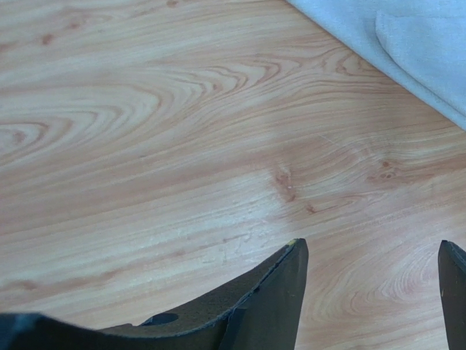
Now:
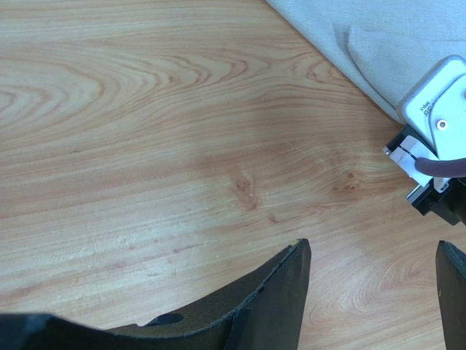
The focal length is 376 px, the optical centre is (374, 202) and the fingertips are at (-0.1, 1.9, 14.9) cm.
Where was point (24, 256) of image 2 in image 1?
[108, 245]
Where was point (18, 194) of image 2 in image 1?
[101, 194]
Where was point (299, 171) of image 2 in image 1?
[333, 163]
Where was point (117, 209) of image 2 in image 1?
[176, 204]
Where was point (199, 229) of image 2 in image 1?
[244, 220]
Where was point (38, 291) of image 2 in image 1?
[120, 275]
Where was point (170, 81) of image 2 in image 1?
[214, 89]
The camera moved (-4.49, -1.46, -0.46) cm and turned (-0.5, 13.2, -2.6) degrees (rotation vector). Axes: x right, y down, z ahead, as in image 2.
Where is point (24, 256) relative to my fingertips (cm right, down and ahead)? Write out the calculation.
Same point in image 1: (108, 245)
Lens distortion: small
Without the rotation = (108, 245) rotated by (0.5, -13.2, 2.6) degrees = (-52, 234)
Parallax in x = -52 - 24 = -76 px
Pixels from centre = -52 - 374 = -426 px
Depth = (focal length × move right - pixels from centre × move ahead) / parallax = (376 × (-4.49) - (-426) × (-0.46)) / (-76) = (-1688.24 - 195.96) / (-76) = -1884.2 / (-76) = 24.8 cm
Right of the camera ≈ -23.4 cm
Down from the camera ≈ 3.6 cm
Offset = (right, down, depth) - fingertips = (-23.4, 3.6, 24.8) - (-0.1, 1.9, 14.9) = (-23.3, 1.7, 9.9) cm
Between the fingers? no
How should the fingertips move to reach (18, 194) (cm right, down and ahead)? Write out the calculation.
Same point in image 1: (101, 194)
Lens distortion: small
Without the rotation = (101, 194) rotated by (0.5, -13.2, 2.6) degrees = (-60, 171)
Parallax in x = -60 - 18 = -78 px
Pixels from centre = -60 - 374 = -434 px
Depth = (focal length × move right - pixels from centre × move ahead) / parallax = (376 × (-4.49) - (-434) × (-0.46)) / (-78) = (-1688.24 - 199.64) / (-78) = -1887.88 / (-78) = 24.2 cm
Right of the camera ≈ -23.3 cm
Down from the camera ≈ -0.6 cm
Offset = (right, down, depth) - fingertips = (-23.3, -0.6, 24.2) - (-0.1, 1.9, 14.9) = (-23.2, -2.5, 9.3) cm
Between the fingers? no
